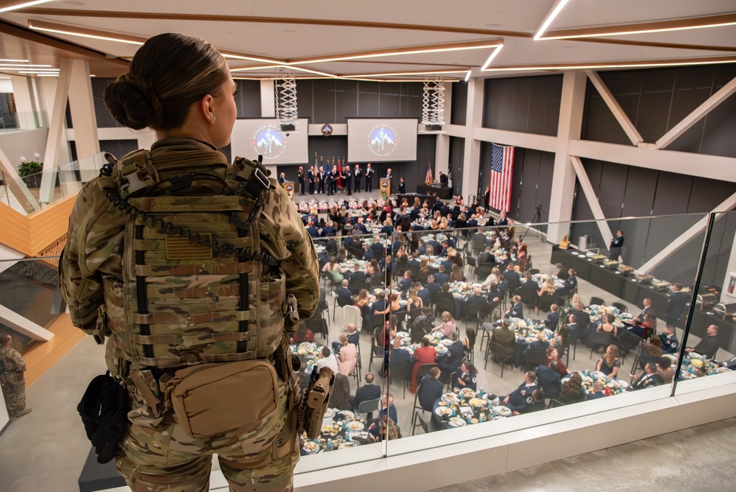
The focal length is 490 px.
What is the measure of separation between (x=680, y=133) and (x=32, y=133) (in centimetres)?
1660

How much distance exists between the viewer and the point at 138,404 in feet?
4.14

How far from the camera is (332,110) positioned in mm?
21125

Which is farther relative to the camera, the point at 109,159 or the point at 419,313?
the point at 419,313

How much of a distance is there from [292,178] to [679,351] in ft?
63.1

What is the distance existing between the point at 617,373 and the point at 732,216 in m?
1.53

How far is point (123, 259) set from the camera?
3.72 feet

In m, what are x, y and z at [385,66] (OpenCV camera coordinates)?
(0.40, -4.16, 11.31)

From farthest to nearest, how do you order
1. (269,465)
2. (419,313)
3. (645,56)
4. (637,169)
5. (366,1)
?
(637,169)
(645,56)
(366,1)
(419,313)
(269,465)

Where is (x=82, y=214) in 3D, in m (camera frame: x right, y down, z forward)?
(-0.66, -0.07, 1.13)

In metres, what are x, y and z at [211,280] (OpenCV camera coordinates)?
(-0.36, 0.08, 1.13)

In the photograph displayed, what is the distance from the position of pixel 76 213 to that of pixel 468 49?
7.74 metres

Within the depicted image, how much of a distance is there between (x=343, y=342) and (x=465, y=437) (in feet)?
2.56

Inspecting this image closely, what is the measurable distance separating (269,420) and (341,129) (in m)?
20.7

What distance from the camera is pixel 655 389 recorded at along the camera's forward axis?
287 cm

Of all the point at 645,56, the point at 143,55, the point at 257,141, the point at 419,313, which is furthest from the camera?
the point at 257,141

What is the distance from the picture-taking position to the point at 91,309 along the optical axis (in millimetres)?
1290

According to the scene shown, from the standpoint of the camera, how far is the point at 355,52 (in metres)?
8.54

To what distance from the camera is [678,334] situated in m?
3.33

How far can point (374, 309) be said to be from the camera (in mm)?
2613

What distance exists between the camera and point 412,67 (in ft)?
37.6

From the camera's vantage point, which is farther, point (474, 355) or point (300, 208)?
point (300, 208)

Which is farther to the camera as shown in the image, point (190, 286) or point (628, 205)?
point (628, 205)
